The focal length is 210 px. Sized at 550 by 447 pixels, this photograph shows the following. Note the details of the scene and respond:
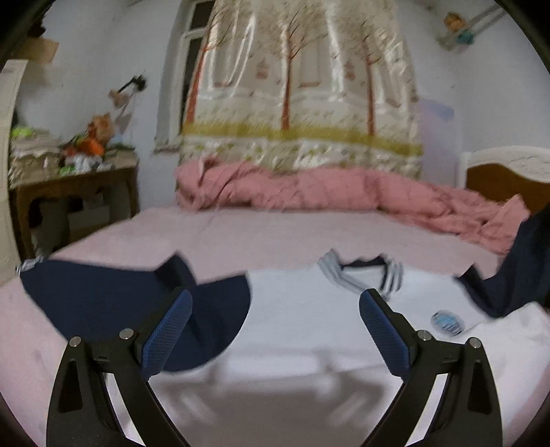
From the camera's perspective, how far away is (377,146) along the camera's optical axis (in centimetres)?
106.9

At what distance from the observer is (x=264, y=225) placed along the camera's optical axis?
686 millimetres

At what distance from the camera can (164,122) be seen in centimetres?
121.8

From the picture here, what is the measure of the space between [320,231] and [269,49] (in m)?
1.195

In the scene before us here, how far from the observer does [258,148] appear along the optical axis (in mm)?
1143

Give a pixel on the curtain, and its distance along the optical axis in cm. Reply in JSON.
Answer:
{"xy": [302, 102], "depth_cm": 102.8}

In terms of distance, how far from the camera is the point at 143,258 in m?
0.408

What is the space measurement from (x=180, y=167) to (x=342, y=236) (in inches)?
28.80

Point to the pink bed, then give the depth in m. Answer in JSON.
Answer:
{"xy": [240, 233], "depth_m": 0.597}

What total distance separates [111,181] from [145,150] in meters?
0.349

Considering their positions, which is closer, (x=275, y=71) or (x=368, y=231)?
(x=368, y=231)

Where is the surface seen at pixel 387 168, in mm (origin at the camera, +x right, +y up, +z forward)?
(682, 365, 1100)

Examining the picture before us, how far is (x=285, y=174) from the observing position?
3.529 feet

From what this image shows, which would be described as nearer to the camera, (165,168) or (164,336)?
(164,336)

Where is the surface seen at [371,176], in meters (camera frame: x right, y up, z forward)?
(0.469, 0.254, 0.922)

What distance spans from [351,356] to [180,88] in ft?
5.740

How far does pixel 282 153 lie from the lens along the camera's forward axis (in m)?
1.149

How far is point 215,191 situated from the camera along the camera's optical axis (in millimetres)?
840
